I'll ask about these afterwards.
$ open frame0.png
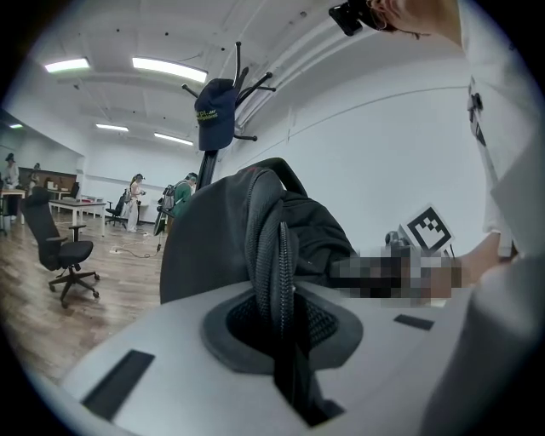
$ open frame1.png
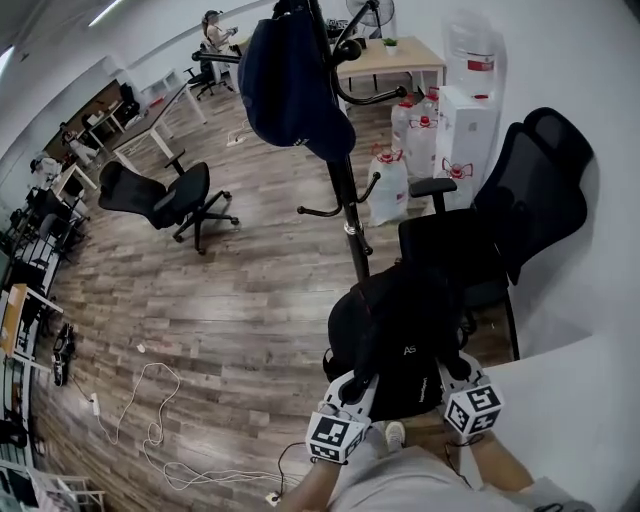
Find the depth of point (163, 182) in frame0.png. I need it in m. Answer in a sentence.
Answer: The camera is separated from point (163, 182) in frame0.png by 3.46 meters.
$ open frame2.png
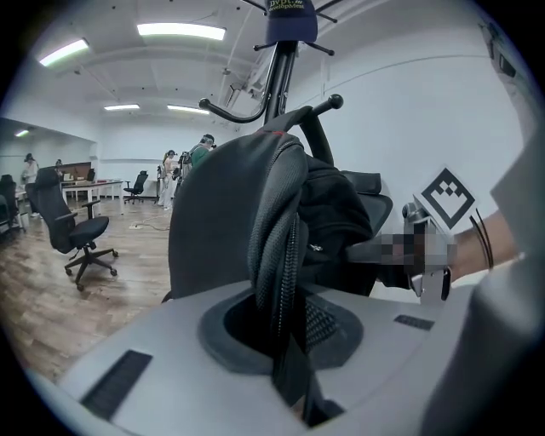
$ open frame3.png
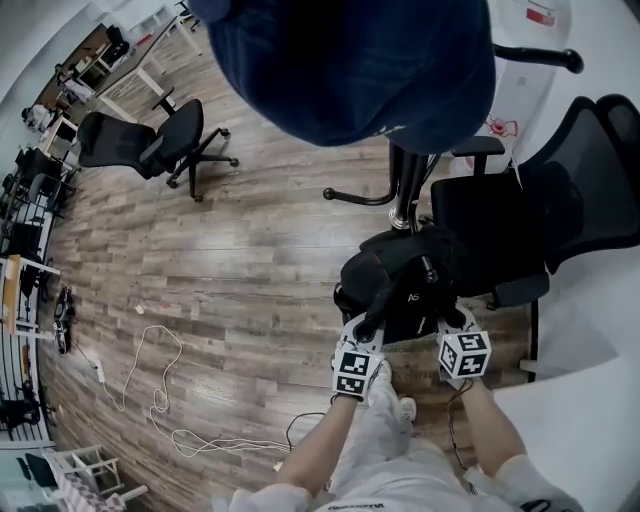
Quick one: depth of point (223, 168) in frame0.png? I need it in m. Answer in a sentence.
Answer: Point (223, 168) in frame0.png appears at a camera distance of 4.23 meters.
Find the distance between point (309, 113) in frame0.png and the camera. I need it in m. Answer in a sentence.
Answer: The camera sees point (309, 113) in frame0.png at a depth of 1.26 meters.
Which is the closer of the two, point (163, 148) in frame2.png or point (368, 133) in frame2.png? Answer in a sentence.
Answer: Between point (163, 148) in frame2.png and point (368, 133) in frame2.png, the one more in the foreground is point (368, 133) in frame2.png.
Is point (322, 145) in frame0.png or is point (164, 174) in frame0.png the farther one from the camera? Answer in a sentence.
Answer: Seen from the camera, of point (322, 145) in frame0.png and point (164, 174) in frame0.png the further one is point (164, 174) in frame0.png.
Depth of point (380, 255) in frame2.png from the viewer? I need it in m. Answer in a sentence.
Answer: Point (380, 255) in frame2.png sits 0.13 meters from the camera.
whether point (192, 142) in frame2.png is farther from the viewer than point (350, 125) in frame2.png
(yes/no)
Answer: Yes.
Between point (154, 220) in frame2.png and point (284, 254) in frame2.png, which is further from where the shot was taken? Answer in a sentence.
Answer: Between point (284, 254) in frame2.png and point (154, 220) in frame2.png, the one lying at greater depth is point (154, 220) in frame2.png.
